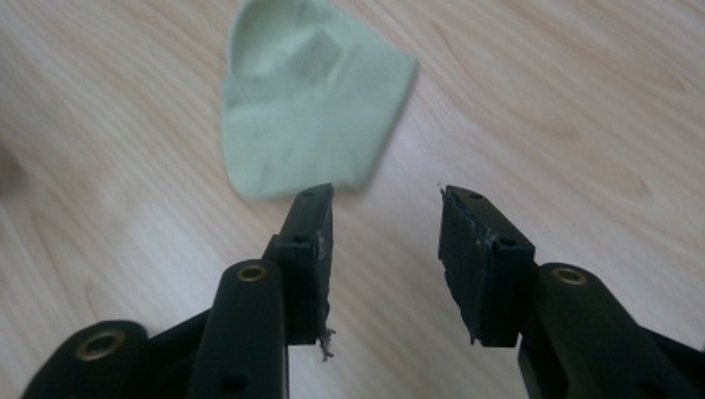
What's the camera depth reading for the surface at (401, 326)?
A. 10.2 inches
B. 2.5 inches
C. 4.0 inches
D. 6.4 inches
=> D
What is the distance between the camera and the surface at (50, 318)?
A. 6.5 inches
B. 13.0 inches
C. 3.3 inches
=> A
Estimate depth: the surface at (364, 258).
A. 11.1 inches
B. 6.7 inches
C. 2.4 inches
D. 4.0 inches
=> B
What's the depth to the surface at (524, 260)?
A. 1.5 inches
B. 2.9 inches
=> B
Where along the depth axis is the surface at (496, 65), counting from the camera?
A. 11.6 inches
B. 7.8 inches
=> B
Does the gap between the lens and the surface at (424, 228) exceed 10 inches?
A. No
B. Yes
=> A
Depth reading at the surface at (210, 173)?
A. 12.4 inches
B. 36.0 inches
C. 7.3 inches
D. 21.1 inches
=> C
